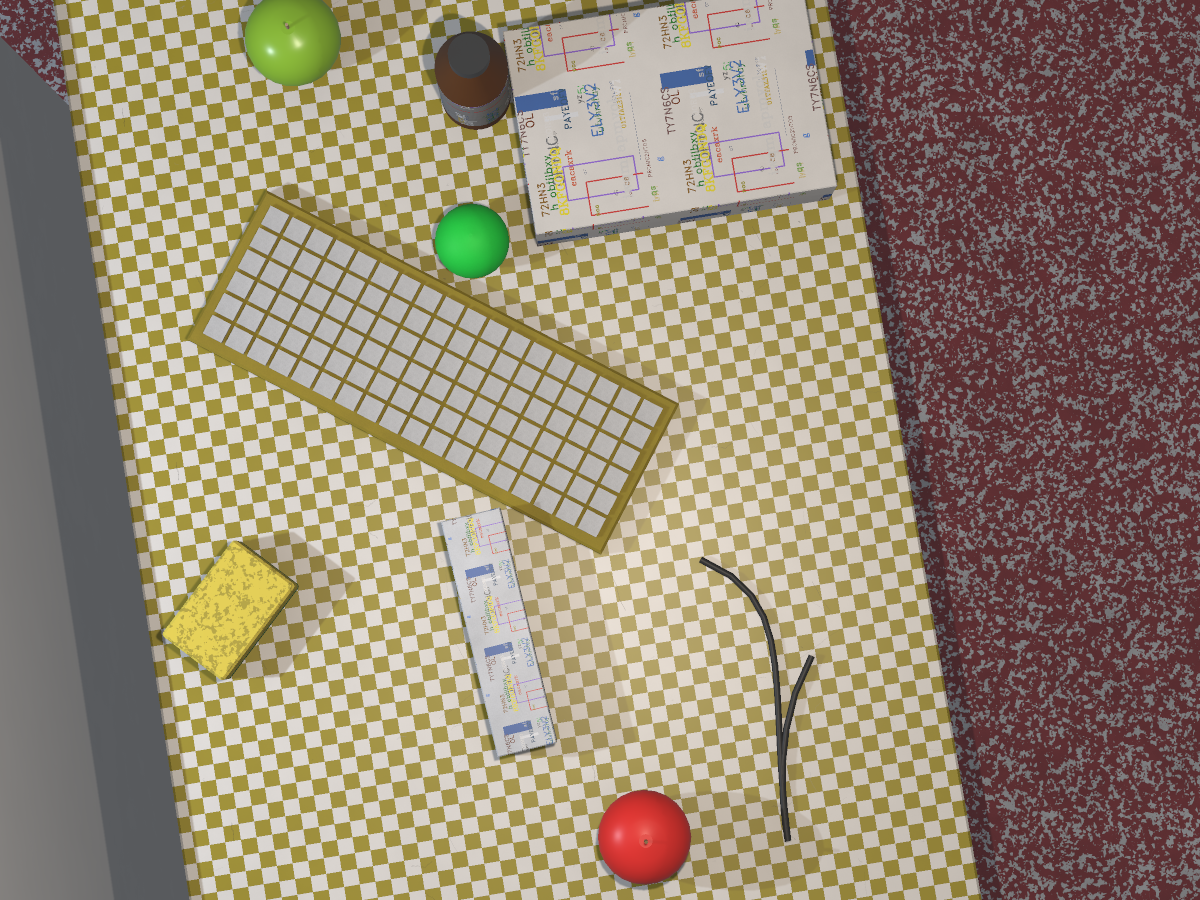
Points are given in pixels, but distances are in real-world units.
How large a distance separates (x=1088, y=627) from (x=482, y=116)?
121.1 cm

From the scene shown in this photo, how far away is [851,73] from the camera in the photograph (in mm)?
2829

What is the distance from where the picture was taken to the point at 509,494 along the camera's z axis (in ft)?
6.177

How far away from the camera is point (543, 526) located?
74.62 inches

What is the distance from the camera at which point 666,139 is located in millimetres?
1854

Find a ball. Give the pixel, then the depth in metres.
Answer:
[472, 241], 1.853 metres

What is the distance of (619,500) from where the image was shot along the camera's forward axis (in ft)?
6.179

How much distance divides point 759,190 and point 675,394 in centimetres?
17.2

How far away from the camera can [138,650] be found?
262.9cm

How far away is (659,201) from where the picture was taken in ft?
6.073

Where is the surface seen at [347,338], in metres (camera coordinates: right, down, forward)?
(-0.193, -0.085, 1.886)

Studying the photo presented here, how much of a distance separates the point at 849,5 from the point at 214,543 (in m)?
1.252

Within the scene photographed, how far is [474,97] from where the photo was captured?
181.0 cm

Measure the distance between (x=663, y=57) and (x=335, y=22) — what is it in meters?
0.251

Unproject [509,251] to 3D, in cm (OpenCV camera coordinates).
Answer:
(-7.0, -15.4, 190.9)
